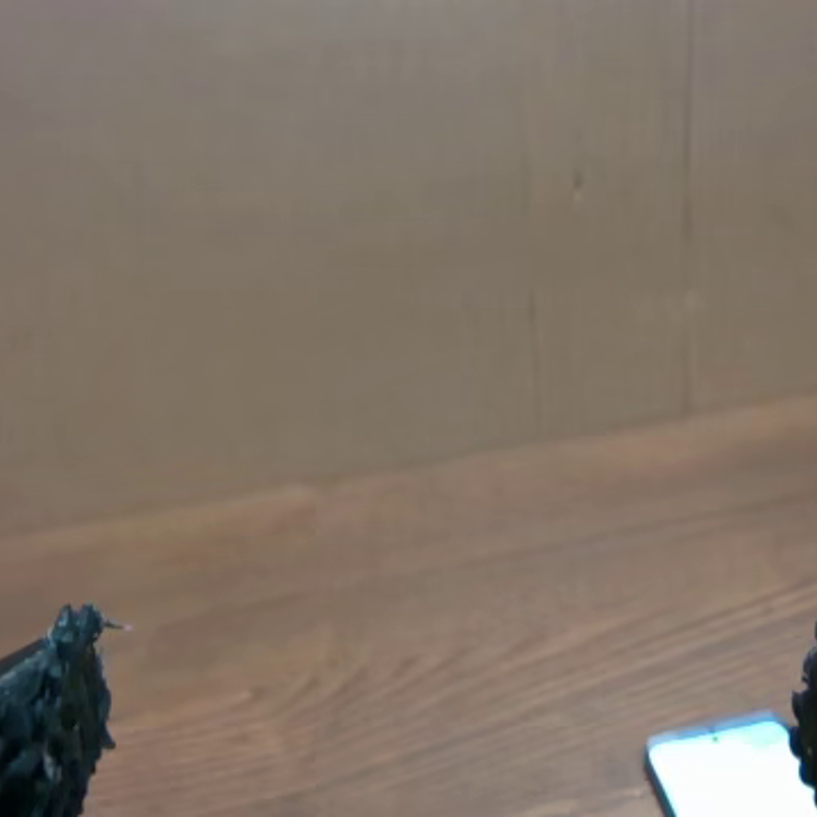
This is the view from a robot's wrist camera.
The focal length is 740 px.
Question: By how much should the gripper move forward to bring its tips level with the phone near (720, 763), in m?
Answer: 0.181

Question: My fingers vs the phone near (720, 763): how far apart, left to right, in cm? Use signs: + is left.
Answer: -12.9

